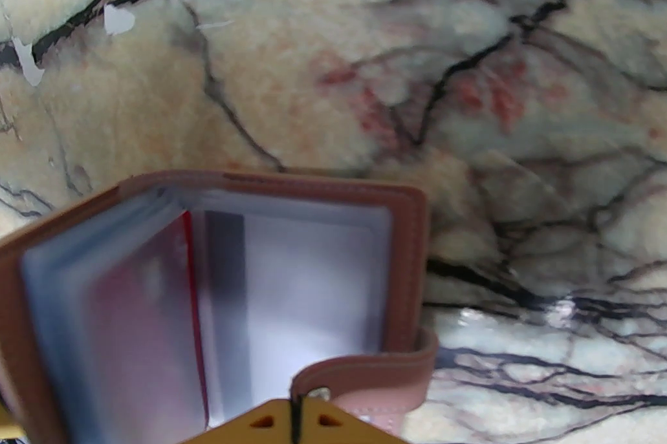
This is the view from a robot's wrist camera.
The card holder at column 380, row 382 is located 2.1 cm from the end effector's fingertips.
